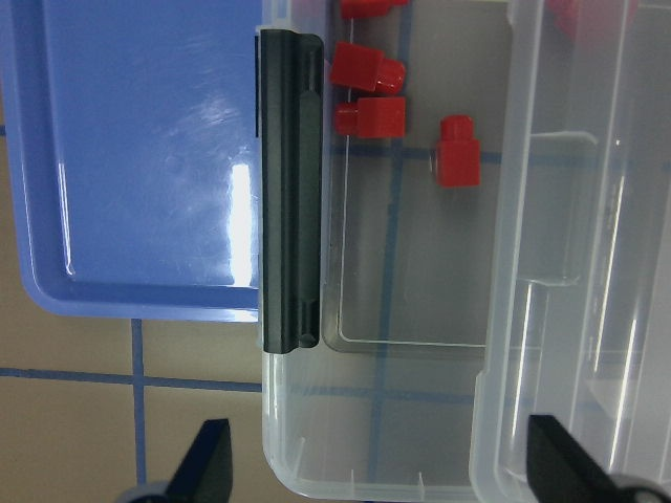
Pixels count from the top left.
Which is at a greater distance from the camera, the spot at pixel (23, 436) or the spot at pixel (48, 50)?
the spot at pixel (23, 436)
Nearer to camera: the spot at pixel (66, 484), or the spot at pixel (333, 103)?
the spot at pixel (333, 103)
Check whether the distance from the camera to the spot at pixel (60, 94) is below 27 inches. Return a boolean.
true
